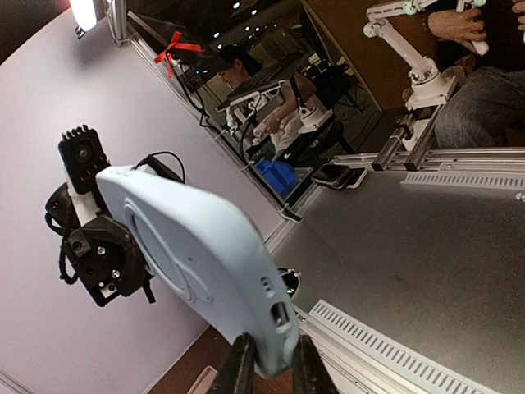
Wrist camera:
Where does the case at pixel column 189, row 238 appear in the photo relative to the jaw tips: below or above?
above
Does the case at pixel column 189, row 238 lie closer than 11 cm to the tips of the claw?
yep
